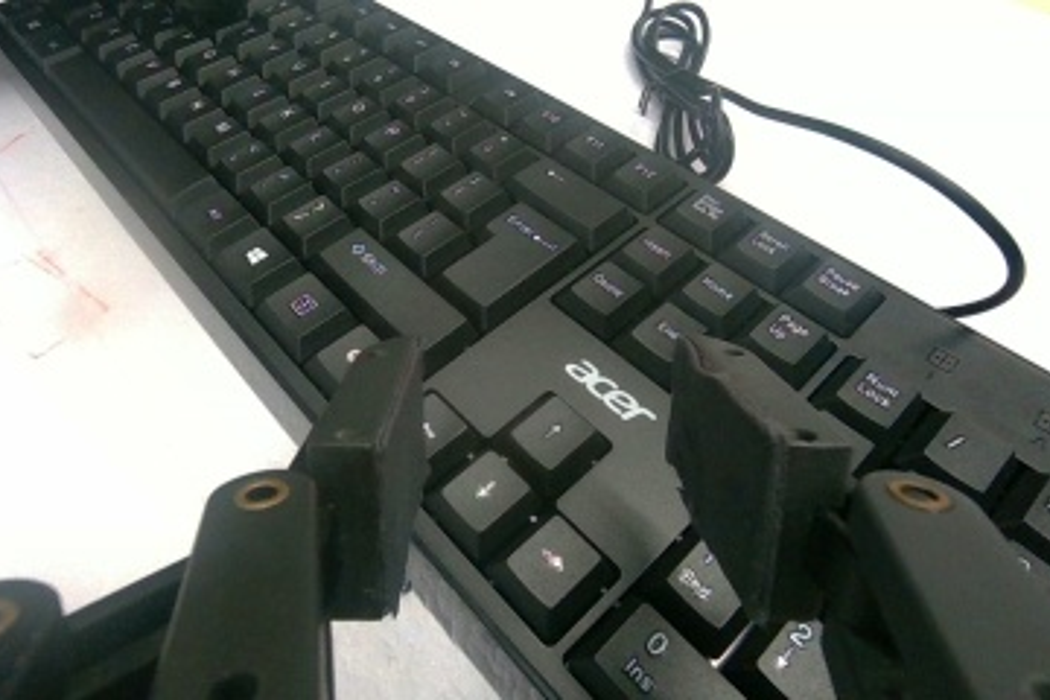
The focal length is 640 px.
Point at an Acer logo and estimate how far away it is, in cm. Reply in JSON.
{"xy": [602, 386], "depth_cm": 14.3}
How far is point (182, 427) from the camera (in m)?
0.159
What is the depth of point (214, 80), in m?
0.222
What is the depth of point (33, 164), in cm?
22.8
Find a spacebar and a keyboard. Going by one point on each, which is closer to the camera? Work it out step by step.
Spacebar: at (150, 153), depth ~ 20.1 cm
Keyboard: at (377, 196), depth ~ 18.0 cm
Depths: 18.0 < 20.1
Closer to the camera: keyboard
